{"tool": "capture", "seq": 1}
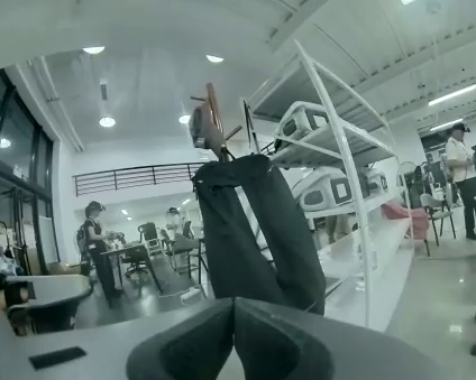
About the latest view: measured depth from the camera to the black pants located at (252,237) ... 0.43 meters
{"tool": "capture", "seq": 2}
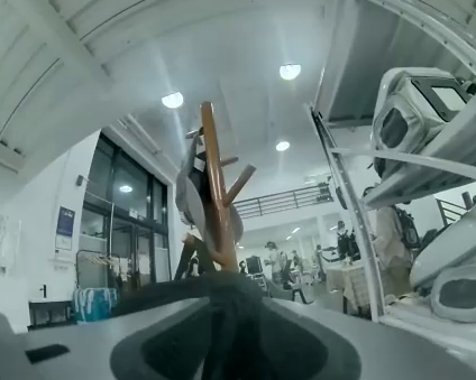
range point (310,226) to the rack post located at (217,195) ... 5.67 meters
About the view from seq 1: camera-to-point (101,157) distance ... 4.99 meters
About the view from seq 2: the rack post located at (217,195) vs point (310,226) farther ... point (310,226)
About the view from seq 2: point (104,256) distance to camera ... 2.74 meters
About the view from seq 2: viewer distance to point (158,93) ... 1.24 meters
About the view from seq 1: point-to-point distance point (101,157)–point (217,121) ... 6.40 meters
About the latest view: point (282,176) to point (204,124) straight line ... 6.22 meters
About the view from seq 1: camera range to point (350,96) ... 1.20 meters
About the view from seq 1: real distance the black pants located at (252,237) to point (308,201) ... 0.64 meters
